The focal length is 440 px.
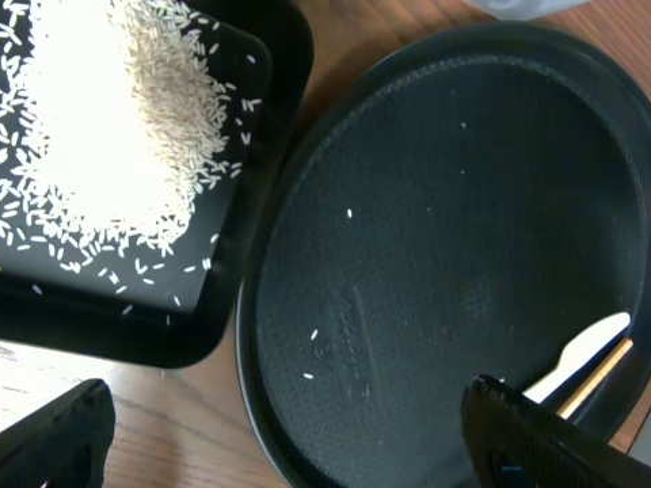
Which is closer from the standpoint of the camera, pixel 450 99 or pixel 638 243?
pixel 450 99

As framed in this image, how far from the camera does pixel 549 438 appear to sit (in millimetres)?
69

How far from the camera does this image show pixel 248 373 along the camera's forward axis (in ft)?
0.85

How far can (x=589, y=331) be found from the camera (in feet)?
1.22

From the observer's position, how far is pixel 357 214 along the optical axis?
27.8 centimetres

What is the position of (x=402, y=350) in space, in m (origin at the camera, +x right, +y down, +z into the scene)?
(0.052, 0.074, 0.310)

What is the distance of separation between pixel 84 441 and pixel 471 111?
0.28 m

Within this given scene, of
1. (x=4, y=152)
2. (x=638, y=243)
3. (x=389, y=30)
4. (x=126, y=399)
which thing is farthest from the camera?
(x=638, y=243)

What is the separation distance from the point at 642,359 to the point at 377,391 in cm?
24.6

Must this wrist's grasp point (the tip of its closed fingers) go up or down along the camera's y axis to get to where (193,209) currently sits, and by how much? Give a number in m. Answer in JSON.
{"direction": "up", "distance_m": 0.053}

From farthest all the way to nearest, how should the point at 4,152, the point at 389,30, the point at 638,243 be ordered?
the point at 638,243 > the point at 389,30 > the point at 4,152

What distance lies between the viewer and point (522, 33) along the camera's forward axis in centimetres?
28.5

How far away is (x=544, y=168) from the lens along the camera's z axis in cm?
32.7

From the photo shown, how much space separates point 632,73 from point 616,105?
35 millimetres

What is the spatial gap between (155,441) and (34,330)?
10.2 centimetres

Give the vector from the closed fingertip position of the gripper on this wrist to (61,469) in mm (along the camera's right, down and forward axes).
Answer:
(-38, 6, -22)

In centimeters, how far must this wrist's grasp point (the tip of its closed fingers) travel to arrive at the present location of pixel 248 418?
18.7

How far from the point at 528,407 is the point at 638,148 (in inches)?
13.99

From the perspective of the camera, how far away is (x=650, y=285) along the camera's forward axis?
389 millimetres

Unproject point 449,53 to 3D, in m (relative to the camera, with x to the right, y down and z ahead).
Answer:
(0.075, -0.116, 0.274)

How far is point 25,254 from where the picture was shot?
0.21 meters

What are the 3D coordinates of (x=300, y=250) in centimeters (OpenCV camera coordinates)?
(-1.6, 0.4, 26.8)

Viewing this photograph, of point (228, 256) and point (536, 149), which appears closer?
point (228, 256)

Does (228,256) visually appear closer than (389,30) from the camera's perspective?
Yes

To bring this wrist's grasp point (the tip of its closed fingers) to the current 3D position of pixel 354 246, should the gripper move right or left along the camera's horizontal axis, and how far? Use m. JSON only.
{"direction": "right", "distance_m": 0.026}

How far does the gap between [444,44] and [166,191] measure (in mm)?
185

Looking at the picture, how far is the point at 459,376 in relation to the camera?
13.13 inches
